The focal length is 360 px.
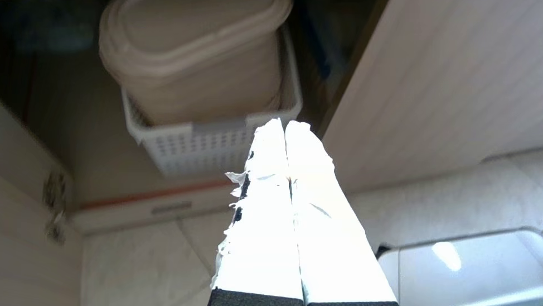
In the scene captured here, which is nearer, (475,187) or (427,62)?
(427,62)

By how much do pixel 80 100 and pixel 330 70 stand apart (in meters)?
0.533

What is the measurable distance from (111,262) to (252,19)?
53.1 cm

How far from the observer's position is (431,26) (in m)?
0.328

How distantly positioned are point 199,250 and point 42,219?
30.0 centimetres

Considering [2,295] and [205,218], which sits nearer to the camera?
[2,295]

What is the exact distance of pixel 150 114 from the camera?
529mm

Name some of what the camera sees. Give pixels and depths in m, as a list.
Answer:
- beige lidded container (191, 46): 0.429 m

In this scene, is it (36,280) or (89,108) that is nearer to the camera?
(36,280)

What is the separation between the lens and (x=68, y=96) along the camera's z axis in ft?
2.496

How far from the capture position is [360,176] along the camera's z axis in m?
0.688

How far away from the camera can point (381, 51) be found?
0.344 metres

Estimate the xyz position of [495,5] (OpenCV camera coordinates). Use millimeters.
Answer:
(194, -128, 323)

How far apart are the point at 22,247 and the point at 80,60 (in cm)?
50.4

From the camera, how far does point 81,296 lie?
653mm

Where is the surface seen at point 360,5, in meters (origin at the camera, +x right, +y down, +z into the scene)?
(0.156, -0.260, 0.651)

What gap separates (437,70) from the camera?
15.84 inches

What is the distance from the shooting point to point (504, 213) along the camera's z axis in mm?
837
